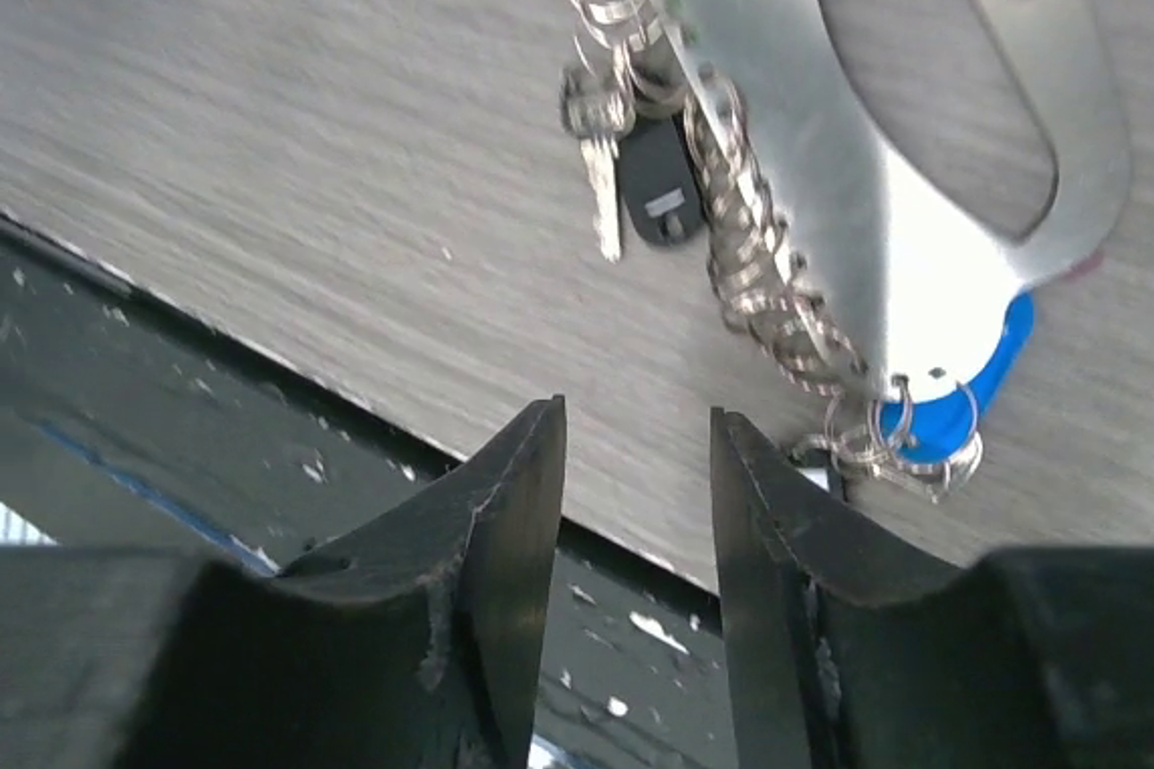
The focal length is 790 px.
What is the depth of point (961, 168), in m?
0.181
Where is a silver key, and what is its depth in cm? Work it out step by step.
Location: (598, 114)
Opposite edges: (598, 77), (598, 239)
Apparent span = 239 - 77 = 162 px
True span: about 4.3 cm
Distance from the camera = focal length * true span / apparent span = 790 * 4.3 / 162 = 21.0 cm
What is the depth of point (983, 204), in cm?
18.0
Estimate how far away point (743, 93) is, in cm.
19.7
